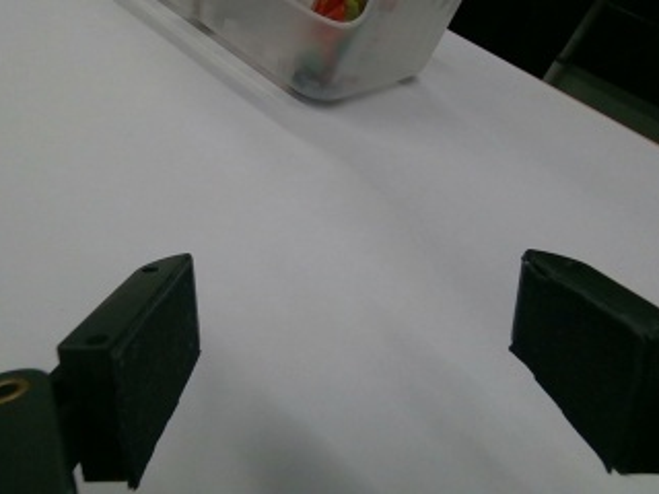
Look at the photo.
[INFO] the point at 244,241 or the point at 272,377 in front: point at 272,377
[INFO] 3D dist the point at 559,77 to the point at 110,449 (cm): 178
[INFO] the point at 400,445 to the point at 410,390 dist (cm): 2
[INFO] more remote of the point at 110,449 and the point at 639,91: point at 639,91
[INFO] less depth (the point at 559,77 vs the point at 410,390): point at 410,390
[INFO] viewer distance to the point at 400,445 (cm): 14
